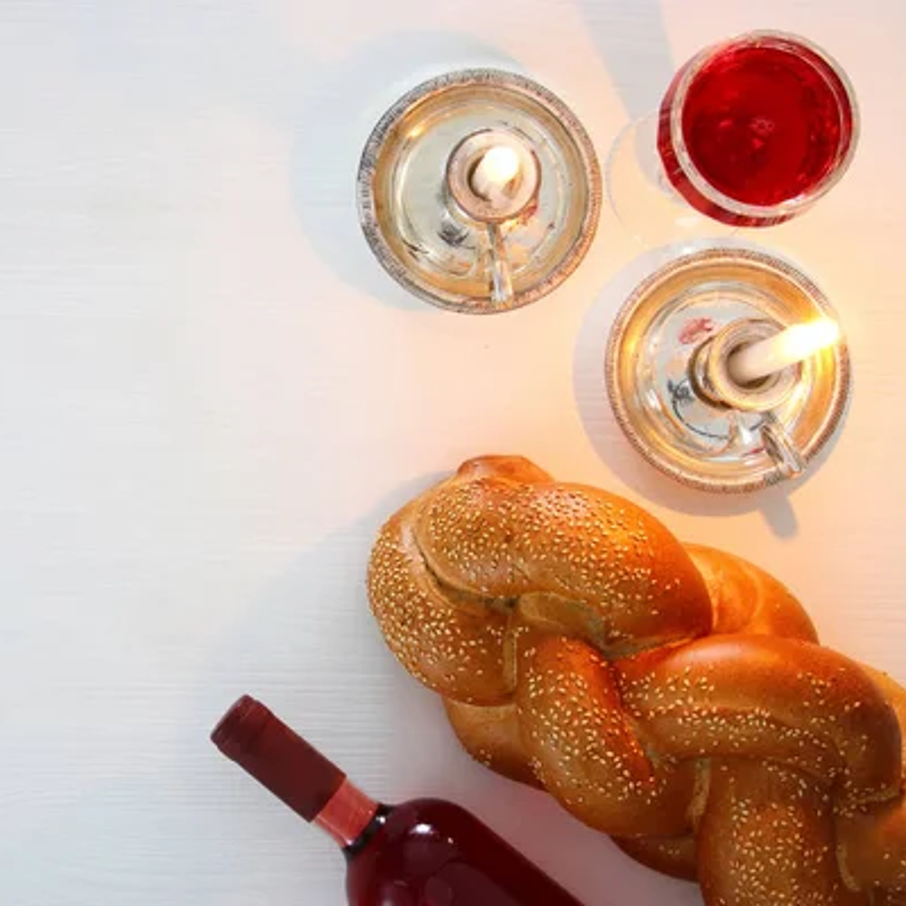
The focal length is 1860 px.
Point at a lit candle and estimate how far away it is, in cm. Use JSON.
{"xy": [782, 349], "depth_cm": 77.5}
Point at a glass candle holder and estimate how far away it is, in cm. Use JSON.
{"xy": [703, 381], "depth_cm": 84.1}
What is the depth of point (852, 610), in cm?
86.8
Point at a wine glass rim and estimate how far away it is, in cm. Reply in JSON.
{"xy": [707, 184], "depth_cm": 80.7}
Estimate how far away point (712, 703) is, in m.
0.743
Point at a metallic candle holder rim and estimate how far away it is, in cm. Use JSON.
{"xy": [465, 82], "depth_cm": 85.8}
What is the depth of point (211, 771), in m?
0.855
